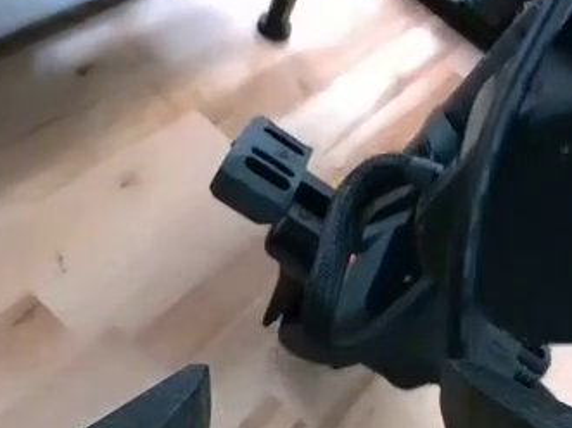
<question>Which way and how far, horizontally and vertically, to line the fingers up with the dark shelf post located at (273, 25) in inches?</question>
<answer>0.3 in left and 4.1 in up</answer>
<question>Moving forward 10 in along where it's aimed, does the hand stay short of the dark shelf post located at (273, 25)? (Y/N)</question>
<answer>Y</answer>
